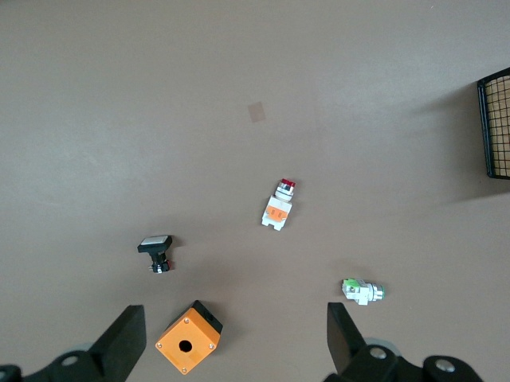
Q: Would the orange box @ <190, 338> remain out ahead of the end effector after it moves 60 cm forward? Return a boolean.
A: False
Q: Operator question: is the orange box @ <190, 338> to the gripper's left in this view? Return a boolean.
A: True
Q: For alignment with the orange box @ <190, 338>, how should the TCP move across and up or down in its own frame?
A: 9.8 cm to the left; 19.6 cm down
